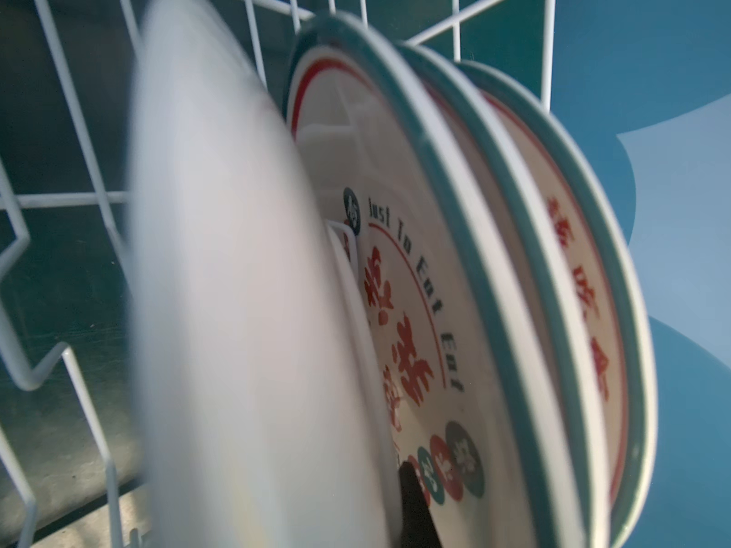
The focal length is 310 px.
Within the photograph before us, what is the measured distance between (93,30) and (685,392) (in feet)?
2.27

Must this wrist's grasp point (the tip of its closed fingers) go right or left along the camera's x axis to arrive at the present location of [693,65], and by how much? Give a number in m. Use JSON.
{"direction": "right", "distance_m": 0.378}

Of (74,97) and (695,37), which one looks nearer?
(74,97)

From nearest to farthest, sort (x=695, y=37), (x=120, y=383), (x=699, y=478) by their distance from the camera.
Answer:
(x=120, y=383) → (x=695, y=37) → (x=699, y=478)

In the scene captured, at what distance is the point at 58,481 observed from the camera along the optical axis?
0.13 metres

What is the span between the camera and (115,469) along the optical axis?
0.15m

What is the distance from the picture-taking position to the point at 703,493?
0.42m

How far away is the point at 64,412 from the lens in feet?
0.44

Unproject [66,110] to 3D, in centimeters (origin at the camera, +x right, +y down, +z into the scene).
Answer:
(-11.8, -6.0, 13.1)

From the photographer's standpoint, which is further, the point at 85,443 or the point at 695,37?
the point at 695,37

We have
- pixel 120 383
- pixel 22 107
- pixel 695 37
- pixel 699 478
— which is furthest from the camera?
pixel 699 478

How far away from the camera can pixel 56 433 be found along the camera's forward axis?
133 millimetres

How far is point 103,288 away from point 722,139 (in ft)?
1.96

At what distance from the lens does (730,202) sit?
0.37 m

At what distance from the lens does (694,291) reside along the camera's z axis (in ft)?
1.31

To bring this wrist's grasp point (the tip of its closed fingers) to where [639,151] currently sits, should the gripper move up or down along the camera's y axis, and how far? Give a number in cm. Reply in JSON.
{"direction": "up", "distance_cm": 21.0}

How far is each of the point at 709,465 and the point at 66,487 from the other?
723 mm

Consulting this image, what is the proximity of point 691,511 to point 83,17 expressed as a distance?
824mm

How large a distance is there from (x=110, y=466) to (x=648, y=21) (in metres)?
0.64

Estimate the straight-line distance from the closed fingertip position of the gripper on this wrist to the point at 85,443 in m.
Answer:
0.14

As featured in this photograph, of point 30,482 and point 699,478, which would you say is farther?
point 699,478

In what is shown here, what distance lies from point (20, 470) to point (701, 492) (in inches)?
29.99

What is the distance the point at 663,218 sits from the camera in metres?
0.41

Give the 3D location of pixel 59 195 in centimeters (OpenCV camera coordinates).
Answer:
(-12.4, -2.9, 13.0)

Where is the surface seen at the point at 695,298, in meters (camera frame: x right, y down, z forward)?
(0.444, 0.031, 0.400)

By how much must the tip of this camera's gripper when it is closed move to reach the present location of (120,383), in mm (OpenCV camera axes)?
(-120, -10, 59)

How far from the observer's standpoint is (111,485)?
0.15 metres
